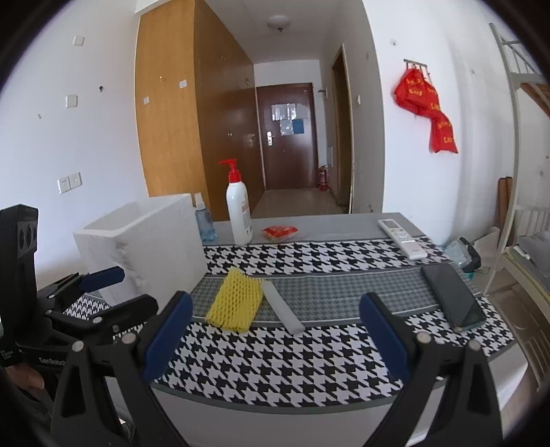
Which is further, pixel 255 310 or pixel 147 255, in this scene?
pixel 255 310

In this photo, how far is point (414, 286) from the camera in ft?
0.97

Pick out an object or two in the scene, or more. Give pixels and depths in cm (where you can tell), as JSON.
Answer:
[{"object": "pump bottle", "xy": [238, 213], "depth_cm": 46.0}, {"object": "table", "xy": [343, 220], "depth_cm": 57.5}, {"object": "houndstooth cloth", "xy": [309, 358], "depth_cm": 21.8}, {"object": "phone", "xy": [452, 297]}]

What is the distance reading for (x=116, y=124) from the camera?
1.06 meters

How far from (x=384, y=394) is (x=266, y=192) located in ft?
12.81

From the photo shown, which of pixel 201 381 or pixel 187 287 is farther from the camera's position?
pixel 187 287

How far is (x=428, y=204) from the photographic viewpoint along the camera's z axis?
126.0 cm

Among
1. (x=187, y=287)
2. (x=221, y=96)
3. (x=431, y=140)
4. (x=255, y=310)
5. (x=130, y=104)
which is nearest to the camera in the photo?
(x=255, y=310)

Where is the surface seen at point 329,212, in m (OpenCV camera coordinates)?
(0.714, -0.284, 2.715)

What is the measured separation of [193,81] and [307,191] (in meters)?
2.87

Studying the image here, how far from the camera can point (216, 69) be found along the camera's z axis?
1.48 meters

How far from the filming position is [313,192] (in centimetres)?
365.6

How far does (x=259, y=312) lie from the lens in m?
0.30

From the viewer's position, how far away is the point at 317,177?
3814 millimetres

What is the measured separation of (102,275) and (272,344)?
22.0 centimetres

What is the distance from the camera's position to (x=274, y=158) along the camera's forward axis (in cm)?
373.5

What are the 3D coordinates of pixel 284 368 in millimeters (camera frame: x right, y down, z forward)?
(10, 156, 209)

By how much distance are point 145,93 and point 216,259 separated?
5.468ft
